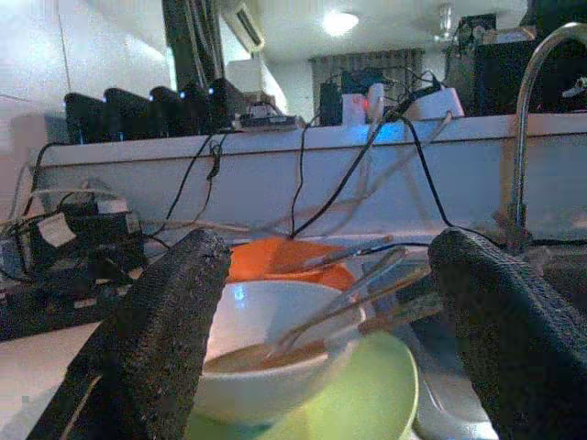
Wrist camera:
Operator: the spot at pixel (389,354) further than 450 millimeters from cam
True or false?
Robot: false
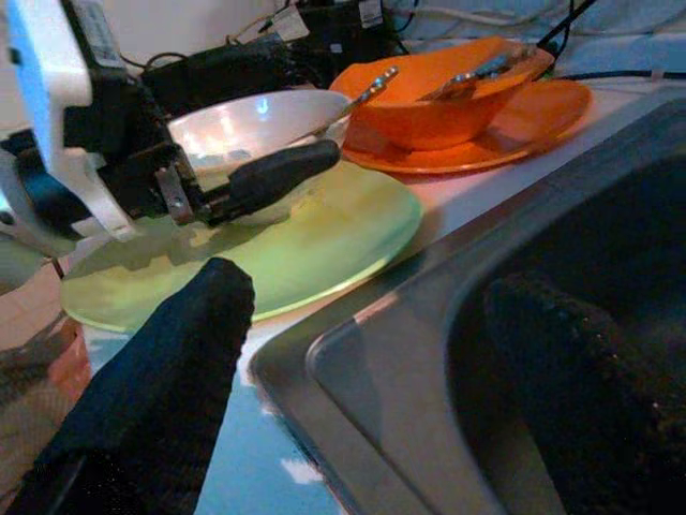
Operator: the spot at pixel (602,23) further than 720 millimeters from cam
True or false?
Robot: false
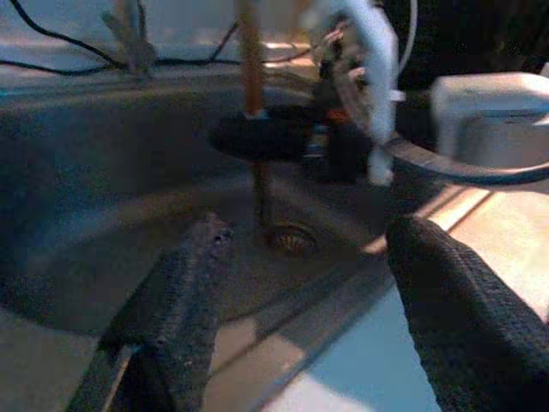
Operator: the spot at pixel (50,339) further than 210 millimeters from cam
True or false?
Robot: false
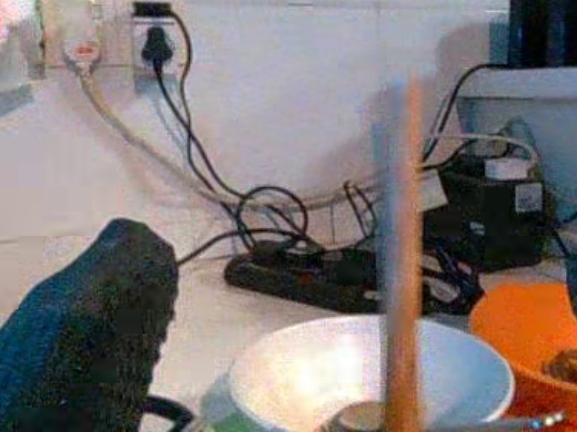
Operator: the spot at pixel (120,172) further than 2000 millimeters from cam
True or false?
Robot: false
